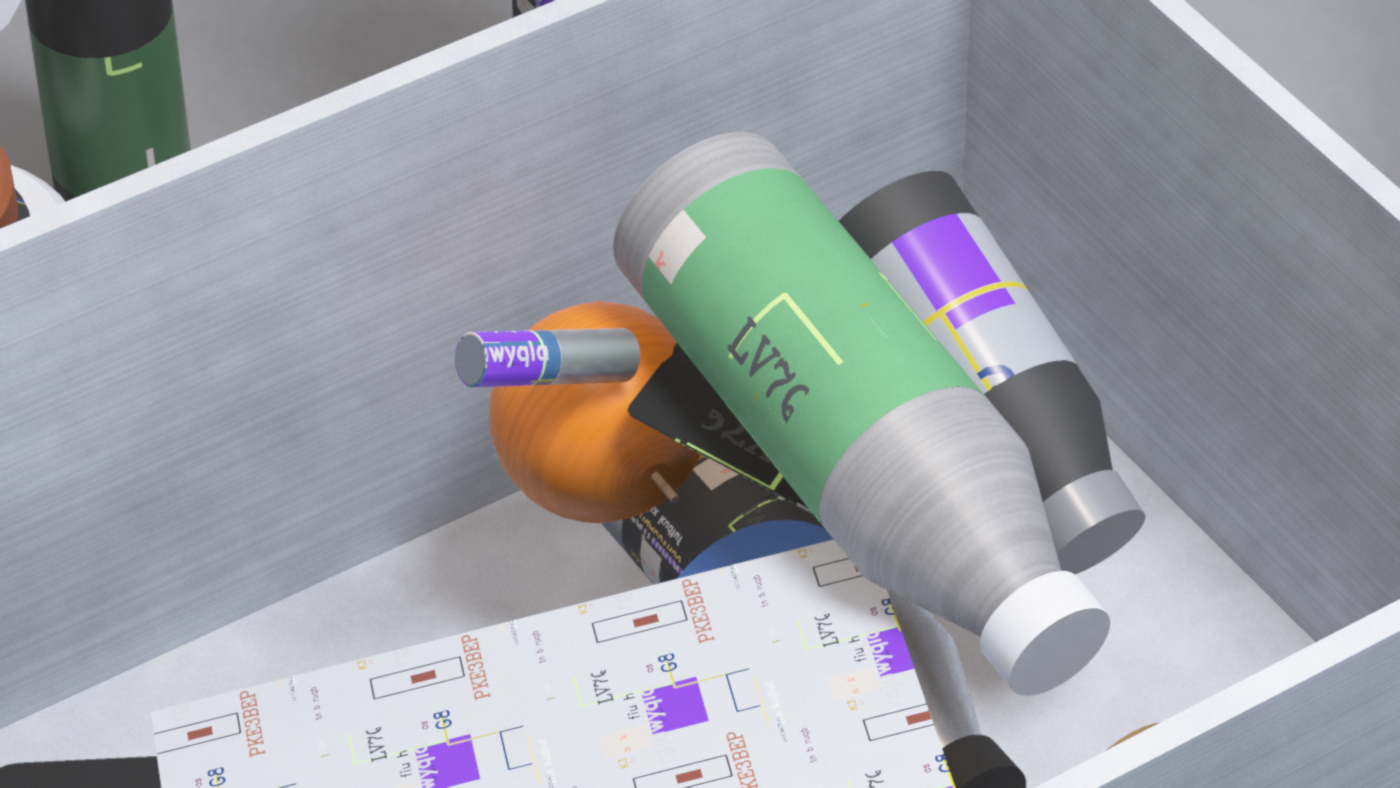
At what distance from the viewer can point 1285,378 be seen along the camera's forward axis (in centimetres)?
118.1

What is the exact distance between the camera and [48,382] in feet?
3.728

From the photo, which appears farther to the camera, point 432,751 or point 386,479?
point 386,479

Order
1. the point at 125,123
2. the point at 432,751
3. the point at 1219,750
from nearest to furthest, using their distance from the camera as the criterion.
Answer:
1. the point at 1219,750
2. the point at 432,751
3. the point at 125,123

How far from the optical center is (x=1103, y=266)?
48.99 inches

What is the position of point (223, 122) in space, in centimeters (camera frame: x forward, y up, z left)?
(139.3, 8.6, 15.1)

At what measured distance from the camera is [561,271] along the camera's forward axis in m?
1.222

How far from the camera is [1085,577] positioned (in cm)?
124.3

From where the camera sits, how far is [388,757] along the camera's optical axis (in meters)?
1.096

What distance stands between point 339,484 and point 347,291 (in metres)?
0.070

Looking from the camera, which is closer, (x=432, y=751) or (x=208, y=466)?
(x=432, y=751)

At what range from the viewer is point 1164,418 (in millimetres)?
1249

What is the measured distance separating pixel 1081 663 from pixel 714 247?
5.70 inches

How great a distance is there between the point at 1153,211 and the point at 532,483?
188 millimetres

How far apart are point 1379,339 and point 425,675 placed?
0.854 feet

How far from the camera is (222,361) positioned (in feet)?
3.832

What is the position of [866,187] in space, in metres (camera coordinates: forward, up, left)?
(1.275, 0.060, -0.048)
